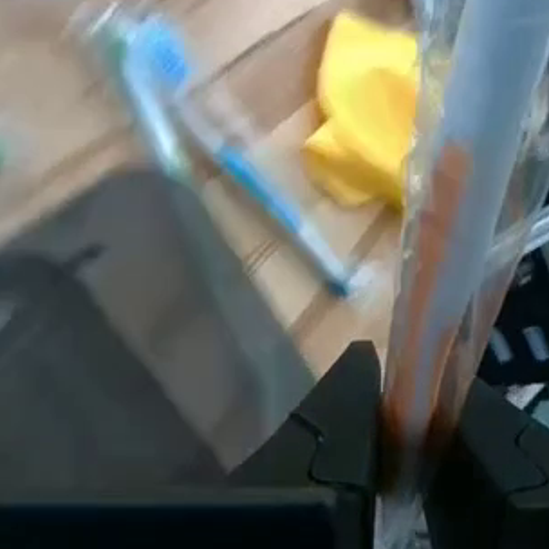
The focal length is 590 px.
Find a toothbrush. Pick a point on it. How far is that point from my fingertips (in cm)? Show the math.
Where the fingertips would meet: pixel (386, 376), depth ≈ 11.0 cm
Toothbrush: pixel (154, 40), depth ≈ 25.1 cm
Ahead = object depth − fingertip depth = 25.1 − 11.0 = 14.1 cm
Right of the fingertips ≈ -8.7 cm
Down from the fingertips ≈ -12.0 cm
Straight-line distance = √(ahead² + right² + down²) = √(14.1² + (-8.7)² + (-12.0)²) = 20.5 cm
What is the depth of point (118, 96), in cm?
25.3
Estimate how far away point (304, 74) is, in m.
0.350
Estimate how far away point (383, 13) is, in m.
0.426
